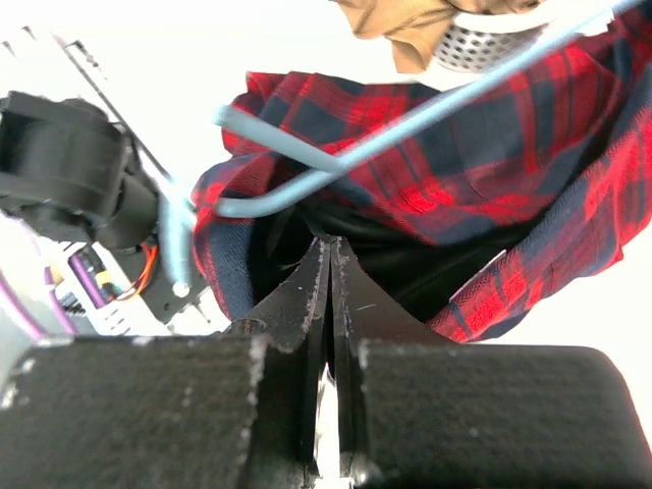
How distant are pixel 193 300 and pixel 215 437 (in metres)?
0.345

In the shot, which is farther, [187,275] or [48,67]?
[48,67]

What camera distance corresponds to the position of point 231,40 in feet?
1.646

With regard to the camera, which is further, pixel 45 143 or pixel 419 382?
pixel 45 143

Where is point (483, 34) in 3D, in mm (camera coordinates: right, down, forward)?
(127, -164, 330)

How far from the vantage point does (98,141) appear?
259mm

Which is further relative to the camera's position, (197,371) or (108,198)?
(108,198)

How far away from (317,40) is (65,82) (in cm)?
32.2

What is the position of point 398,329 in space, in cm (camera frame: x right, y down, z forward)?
(1.4, 1.9, 8.0)

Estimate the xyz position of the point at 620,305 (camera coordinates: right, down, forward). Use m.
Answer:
(0.241, 0.058, 0.327)

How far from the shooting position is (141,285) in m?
0.353

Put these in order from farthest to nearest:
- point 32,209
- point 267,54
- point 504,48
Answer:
point 267,54, point 504,48, point 32,209

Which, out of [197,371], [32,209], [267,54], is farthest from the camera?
[267,54]

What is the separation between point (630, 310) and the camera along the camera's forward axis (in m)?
0.325

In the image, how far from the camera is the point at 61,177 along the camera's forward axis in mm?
248

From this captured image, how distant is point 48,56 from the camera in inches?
20.08

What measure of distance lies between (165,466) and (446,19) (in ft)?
1.152

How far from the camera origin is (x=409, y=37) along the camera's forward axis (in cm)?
32.0

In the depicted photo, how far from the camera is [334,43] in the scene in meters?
0.471

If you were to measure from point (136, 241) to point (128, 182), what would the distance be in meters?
0.051

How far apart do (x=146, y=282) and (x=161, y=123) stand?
203 mm

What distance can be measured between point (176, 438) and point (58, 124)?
0.276 metres

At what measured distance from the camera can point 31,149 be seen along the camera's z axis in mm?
245
